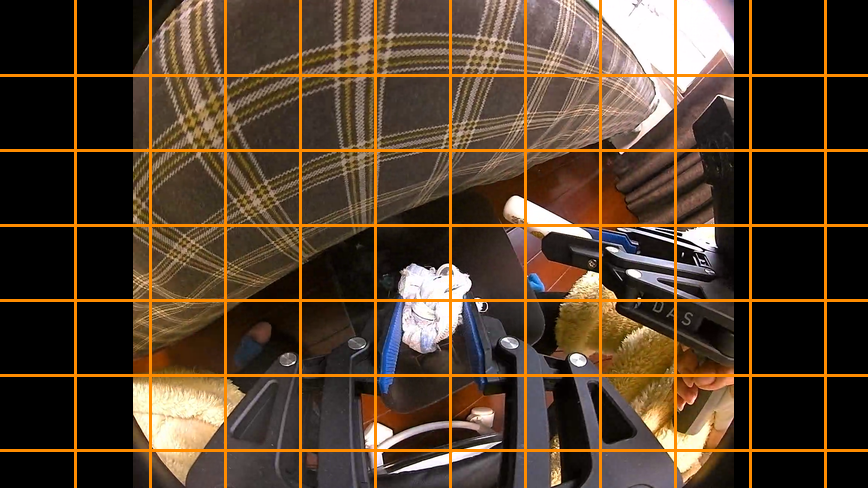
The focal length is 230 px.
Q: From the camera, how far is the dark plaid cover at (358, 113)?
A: ~0.055 m
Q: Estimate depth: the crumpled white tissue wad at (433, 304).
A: ~0.109 m
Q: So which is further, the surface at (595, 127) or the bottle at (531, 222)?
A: the surface at (595, 127)
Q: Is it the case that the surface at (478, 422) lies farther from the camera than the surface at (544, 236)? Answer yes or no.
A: yes
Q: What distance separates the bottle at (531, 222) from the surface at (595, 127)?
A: ~0.172 m
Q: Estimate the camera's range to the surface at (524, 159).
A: ~0.170 m
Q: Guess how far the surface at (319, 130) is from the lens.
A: ~0.052 m
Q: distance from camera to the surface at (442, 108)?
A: ~0.070 m
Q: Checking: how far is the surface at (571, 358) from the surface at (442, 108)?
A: ~0.097 m
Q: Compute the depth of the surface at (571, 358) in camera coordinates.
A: ~0.062 m
